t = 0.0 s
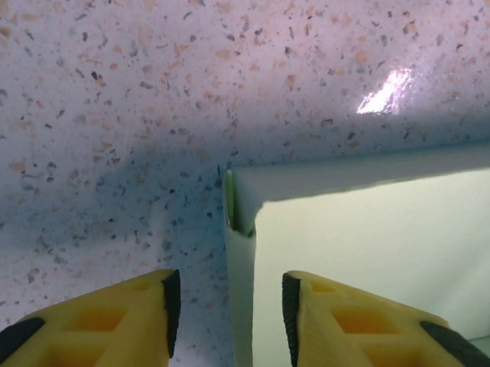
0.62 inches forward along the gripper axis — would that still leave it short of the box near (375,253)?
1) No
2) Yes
2) Yes
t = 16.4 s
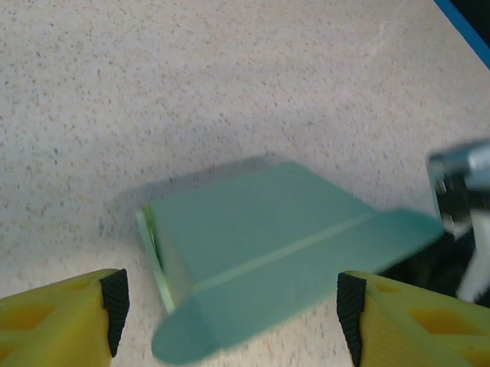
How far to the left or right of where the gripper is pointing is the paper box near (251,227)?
Right: 0.5 inches
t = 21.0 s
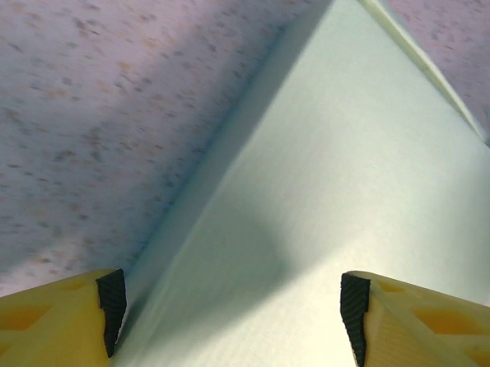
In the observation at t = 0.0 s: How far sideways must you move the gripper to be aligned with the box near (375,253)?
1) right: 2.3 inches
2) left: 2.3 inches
1) right: 2.3 inches
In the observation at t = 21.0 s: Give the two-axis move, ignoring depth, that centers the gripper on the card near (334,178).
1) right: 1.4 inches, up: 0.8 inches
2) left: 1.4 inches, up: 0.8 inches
1) right: 1.4 inches, up: 0.8 inches
